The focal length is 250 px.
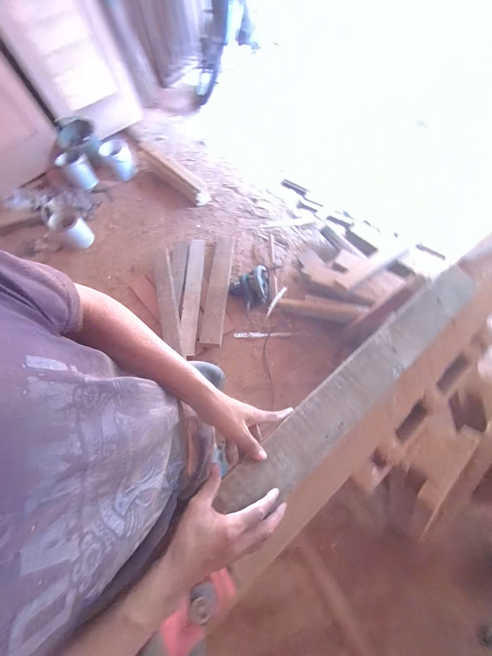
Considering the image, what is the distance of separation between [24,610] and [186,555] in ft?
0.668

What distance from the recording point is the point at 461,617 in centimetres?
81.8

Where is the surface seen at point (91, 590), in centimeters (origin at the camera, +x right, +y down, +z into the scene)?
(-11.9, 20.3, 19.3)

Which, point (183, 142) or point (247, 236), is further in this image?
point (183, 142)

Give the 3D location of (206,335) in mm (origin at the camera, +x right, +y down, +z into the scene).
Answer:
(-198, 38, 1245)

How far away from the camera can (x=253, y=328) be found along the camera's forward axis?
135.3 cm

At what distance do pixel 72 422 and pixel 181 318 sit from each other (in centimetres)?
114.2

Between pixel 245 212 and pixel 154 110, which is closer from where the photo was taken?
pixel 245 212

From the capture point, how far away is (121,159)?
1556 mm

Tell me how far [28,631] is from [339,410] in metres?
0.428

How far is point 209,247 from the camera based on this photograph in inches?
59.10

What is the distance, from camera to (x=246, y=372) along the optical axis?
1326mm

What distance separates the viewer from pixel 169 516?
32.9 centimetres

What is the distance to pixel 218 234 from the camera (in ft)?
5.157

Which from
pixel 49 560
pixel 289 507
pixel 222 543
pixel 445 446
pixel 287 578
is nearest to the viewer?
pixel 49 560

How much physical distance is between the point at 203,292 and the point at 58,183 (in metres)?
1.182

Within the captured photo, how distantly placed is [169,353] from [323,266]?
111.1 cm

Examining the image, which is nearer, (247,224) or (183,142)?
(247,224)

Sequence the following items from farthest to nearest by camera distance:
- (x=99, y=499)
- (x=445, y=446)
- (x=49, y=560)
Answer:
(x=445, y=446)
(x=99, y=499)
(x=49, y=560)

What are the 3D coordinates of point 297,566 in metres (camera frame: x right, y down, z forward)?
(0.195, 0.914, 0.955)

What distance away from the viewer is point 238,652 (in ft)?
2.748

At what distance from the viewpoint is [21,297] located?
22.4 cm

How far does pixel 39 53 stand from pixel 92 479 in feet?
6.215
